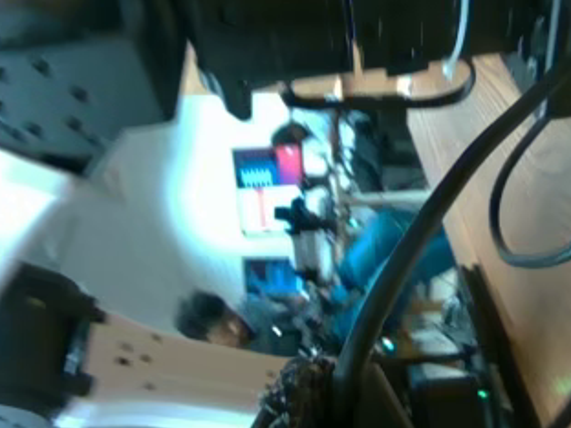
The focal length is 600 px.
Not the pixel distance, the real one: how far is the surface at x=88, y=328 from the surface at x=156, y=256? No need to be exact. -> Best guess: 365 centimeters.
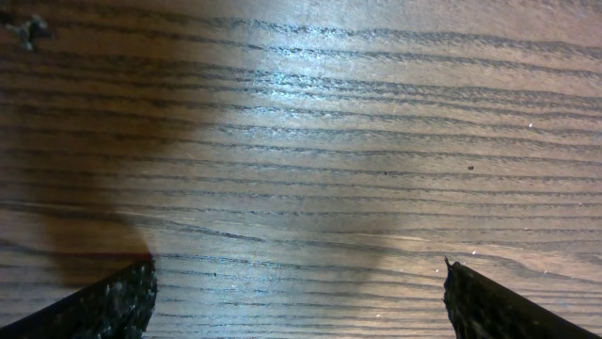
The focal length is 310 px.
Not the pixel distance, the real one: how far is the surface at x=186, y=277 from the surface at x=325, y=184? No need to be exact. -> Best guess: 6 centimeters.
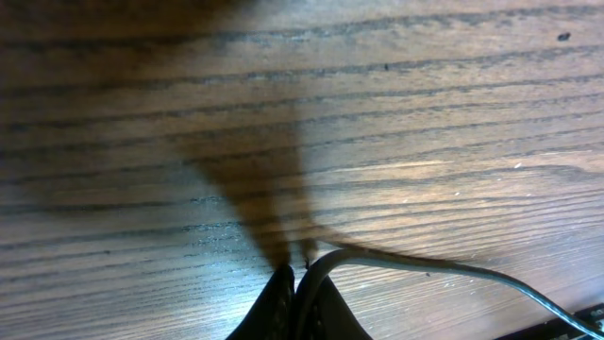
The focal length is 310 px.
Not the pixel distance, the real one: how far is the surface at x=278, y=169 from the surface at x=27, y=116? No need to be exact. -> Best guess: 4 centimeters.
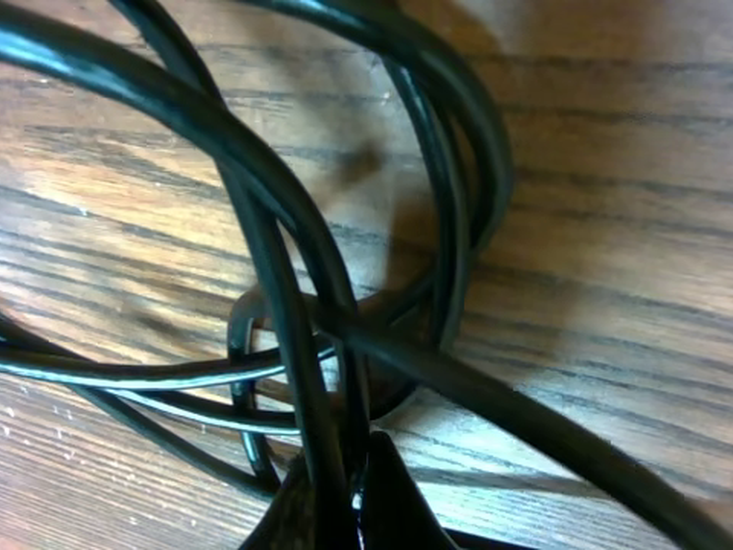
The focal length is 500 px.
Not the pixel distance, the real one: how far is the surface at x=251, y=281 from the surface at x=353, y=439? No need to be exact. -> Best guess: 3 centimeters.
